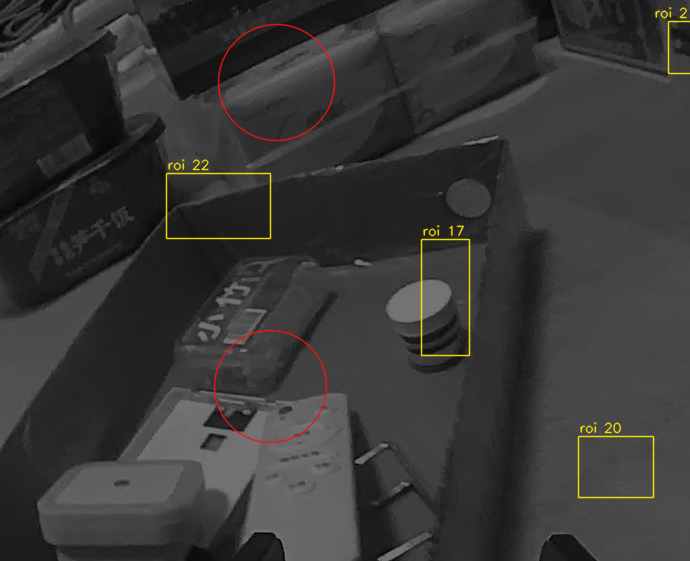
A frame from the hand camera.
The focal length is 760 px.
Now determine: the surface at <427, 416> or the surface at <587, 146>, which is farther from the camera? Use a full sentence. From the camera's viewpoint, the farther of the surface at <427, 416> and the surface at <587, 146> is the surface at <587, 146>.
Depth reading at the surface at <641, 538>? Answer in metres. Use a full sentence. The depth of the surface at <641, 538> is 0.251 meters.
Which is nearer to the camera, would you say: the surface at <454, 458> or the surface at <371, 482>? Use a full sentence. Looking at the surface at <454, 458> and the surface at <371, 482>, the camera sits closer to the surface at <454, 458>.
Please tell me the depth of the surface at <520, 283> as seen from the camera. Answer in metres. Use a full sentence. As far as I can tell, the surface at <520, 283> is 0.383 meters from the camera.
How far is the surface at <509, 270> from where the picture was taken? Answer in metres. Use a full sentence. Along the camera's viewing axis, the surface at <509, 270> is 0.355 meters out.
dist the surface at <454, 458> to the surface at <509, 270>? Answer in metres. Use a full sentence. The straight-line distance between the surface at <454, 458> and the surface at <509, 270> is 0.141 meters.
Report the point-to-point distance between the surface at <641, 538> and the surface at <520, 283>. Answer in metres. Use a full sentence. The distance of the surface at <641, 538> from the surface at <520, 283> is about 0.161 meters.
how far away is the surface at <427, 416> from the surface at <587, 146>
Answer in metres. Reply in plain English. Straight-line distance, the surface at <587, 146> to the surface at <427, 416>: 0.254 meters.
